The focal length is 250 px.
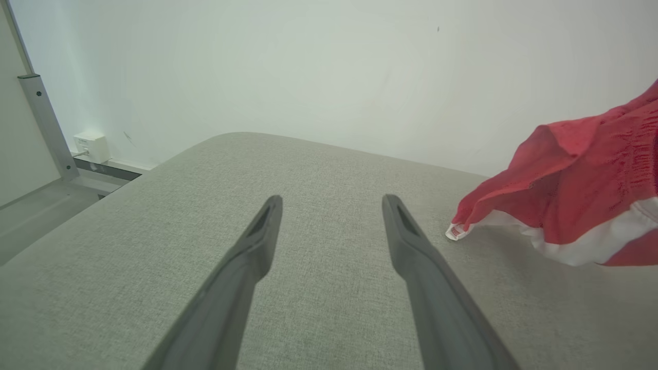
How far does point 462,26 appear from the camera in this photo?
0.498 metres

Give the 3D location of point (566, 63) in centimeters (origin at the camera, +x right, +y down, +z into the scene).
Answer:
(49.9, -27.6, 49.3)

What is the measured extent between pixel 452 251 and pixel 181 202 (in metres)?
0.312

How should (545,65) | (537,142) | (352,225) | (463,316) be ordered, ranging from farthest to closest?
(545,65)
(352,225)
(537,142)
(463,316)

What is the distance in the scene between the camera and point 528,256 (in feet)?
0.889

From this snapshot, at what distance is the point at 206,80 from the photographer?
2.098ft

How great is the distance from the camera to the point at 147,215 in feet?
0.892

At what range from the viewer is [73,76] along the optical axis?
2.277 ft

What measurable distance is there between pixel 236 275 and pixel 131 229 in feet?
0.834

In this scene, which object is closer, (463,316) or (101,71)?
(463,316)

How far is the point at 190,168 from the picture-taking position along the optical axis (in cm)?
36.6

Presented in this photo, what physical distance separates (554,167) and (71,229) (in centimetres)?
45.7

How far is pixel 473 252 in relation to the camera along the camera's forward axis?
0.876ft

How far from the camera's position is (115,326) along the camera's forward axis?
0.181 m

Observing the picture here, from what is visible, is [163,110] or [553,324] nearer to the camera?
[553,324]

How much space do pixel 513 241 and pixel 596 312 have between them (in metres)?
0.096

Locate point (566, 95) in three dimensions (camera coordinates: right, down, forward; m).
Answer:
(0.522, -0.219, 0.521)

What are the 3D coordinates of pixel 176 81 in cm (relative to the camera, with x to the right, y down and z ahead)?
(-40.4, -30.4, 65.3)

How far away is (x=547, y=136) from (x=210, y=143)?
0.483 meters

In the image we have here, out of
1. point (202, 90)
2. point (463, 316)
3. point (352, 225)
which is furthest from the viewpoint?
point (202, 90)

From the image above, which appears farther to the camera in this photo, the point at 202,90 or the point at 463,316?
the point at 202,90

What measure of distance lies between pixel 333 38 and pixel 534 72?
1.436ft

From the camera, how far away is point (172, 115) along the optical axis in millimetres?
704
